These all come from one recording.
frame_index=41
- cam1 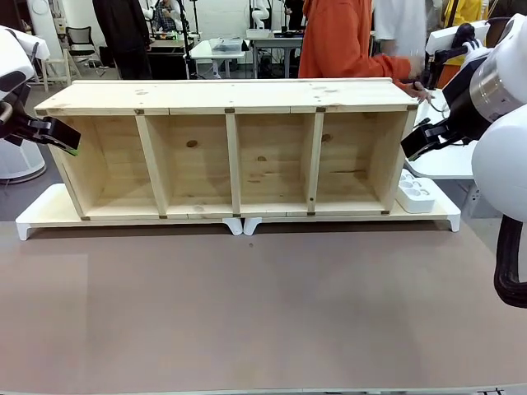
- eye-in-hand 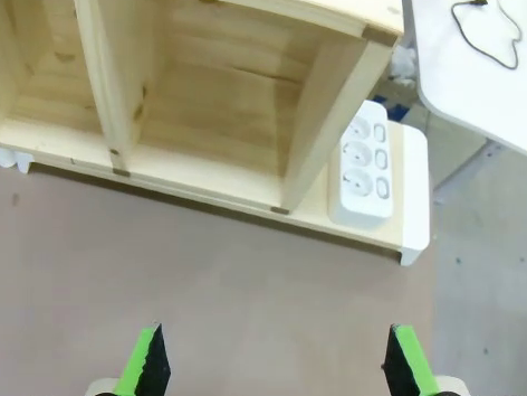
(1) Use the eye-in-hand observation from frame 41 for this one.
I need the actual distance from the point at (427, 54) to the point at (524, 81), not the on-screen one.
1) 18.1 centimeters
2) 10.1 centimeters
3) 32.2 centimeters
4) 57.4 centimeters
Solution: 3
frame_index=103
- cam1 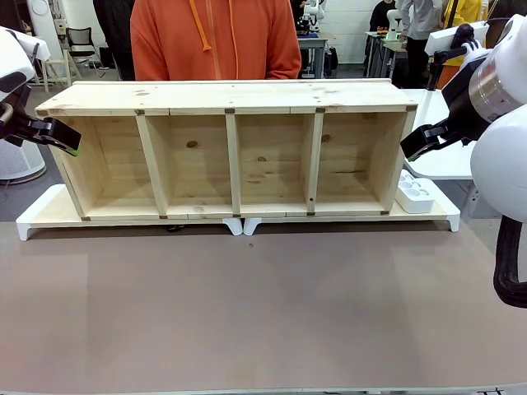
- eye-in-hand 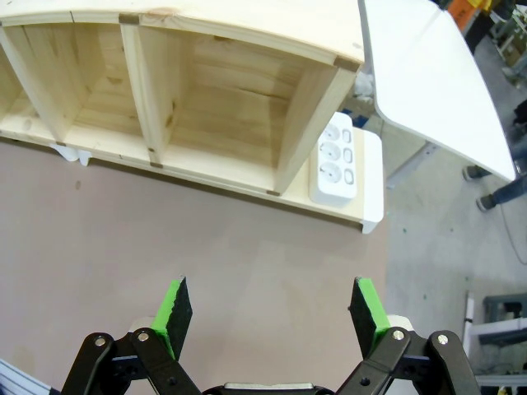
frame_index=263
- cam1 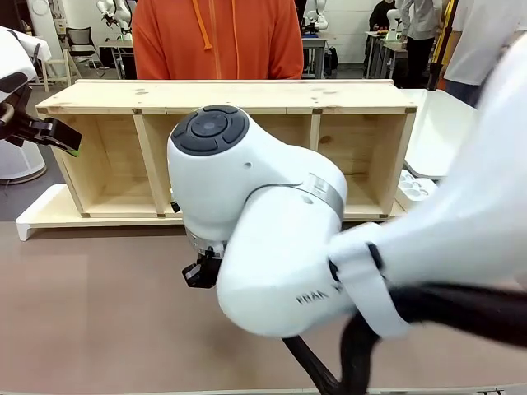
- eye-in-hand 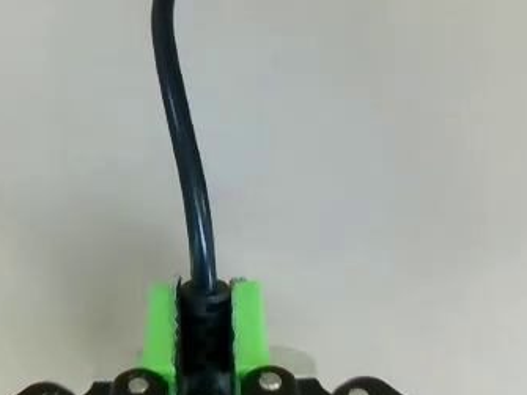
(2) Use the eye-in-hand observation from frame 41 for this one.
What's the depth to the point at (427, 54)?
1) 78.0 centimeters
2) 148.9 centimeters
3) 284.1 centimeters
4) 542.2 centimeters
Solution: 1
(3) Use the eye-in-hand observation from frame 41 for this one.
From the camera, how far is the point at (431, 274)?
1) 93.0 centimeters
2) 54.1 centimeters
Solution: 2
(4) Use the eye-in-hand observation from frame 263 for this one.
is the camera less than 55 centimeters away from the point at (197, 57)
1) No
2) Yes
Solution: 2
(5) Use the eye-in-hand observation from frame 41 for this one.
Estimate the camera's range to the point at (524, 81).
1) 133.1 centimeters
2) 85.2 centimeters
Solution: 2
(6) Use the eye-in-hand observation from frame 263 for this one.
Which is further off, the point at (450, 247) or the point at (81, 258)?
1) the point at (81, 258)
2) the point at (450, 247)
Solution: 2
